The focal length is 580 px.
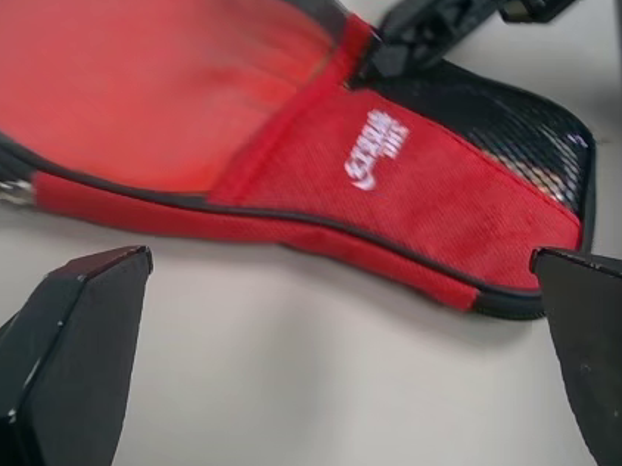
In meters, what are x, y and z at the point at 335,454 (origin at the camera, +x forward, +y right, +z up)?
(0.163, 0.007, -0.062)

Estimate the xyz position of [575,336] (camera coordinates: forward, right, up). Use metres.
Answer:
(0.092, 0.042, -0.016)

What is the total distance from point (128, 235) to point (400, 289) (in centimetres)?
9.3

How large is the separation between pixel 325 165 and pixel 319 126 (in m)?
0.020

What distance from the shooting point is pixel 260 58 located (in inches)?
9.31

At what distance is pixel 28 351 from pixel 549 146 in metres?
0.215

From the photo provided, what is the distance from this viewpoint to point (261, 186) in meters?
0.193

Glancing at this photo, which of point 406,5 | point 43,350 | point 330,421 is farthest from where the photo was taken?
point 406,5

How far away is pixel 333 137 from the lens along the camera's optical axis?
0.695ft

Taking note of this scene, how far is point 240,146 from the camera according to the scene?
0.662ft

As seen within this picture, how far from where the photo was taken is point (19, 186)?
0.580 feet

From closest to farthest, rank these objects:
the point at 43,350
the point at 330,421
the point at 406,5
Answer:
the point at 43,350 < the point at 330,421 < the point at 406,5

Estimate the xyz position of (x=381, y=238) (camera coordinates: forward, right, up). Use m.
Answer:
(0.190, 0.023, -0.002)

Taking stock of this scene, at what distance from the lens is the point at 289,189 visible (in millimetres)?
194

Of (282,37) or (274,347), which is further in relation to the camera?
(282,37)

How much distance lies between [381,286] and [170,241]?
0.072 m

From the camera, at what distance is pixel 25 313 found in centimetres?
7.0

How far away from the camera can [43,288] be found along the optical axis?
7.5 centimetres

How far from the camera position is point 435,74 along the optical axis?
247 millimetres

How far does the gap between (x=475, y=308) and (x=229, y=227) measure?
8.4 centimetres

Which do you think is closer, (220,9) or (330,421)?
(330,421)
